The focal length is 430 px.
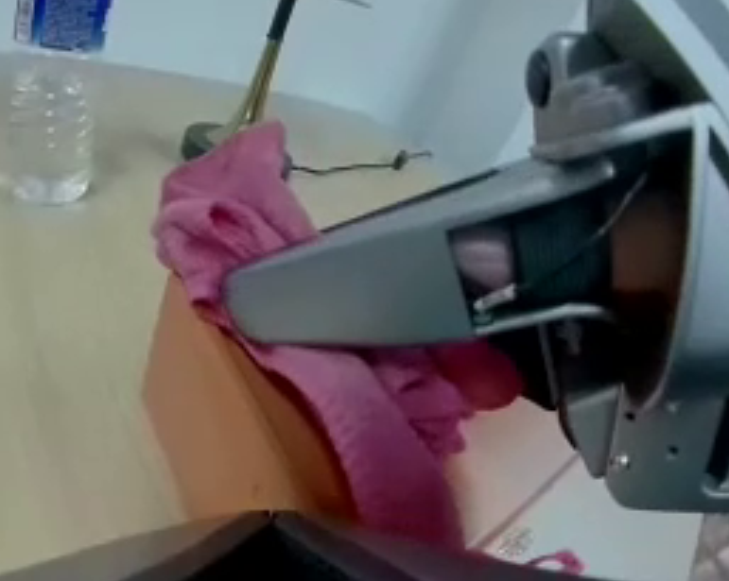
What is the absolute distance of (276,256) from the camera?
0.378 feet

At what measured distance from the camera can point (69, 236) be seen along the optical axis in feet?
0.82

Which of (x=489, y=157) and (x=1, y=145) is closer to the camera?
(x=1, y=145)

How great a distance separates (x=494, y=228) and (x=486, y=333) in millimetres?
24

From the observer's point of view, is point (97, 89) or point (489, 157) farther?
point (489, 157)

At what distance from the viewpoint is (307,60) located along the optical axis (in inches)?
35.56

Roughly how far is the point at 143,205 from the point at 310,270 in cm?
28.0

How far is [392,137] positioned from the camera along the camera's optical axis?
38.15 inches

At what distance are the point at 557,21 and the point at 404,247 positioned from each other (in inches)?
51.15

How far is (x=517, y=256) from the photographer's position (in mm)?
96

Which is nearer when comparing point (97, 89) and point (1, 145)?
point (1, 145)

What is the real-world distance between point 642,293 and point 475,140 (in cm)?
126.9

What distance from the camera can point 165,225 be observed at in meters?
0.13

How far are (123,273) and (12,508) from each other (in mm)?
167

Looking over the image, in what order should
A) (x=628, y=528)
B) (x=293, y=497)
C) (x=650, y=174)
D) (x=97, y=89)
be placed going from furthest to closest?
(x=97, y=89) > (x=628, y=528) > (x=293, y=497) > (x=650, y=174)

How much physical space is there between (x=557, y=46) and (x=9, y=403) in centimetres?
25.4

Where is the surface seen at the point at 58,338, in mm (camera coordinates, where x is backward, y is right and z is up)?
(-187, -160, -25)

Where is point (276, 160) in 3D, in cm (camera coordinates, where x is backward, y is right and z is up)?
(-14.5, -3.0, 4.6)

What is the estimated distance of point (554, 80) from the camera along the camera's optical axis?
4.83 inches

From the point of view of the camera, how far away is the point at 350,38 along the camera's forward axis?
0.94 m

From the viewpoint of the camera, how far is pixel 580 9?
3.301 feet

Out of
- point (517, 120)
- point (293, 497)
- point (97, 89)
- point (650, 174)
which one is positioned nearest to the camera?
point (650, 174)

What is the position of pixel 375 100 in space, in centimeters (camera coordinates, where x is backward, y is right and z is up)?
(-110.9, 4.3, 50.7)
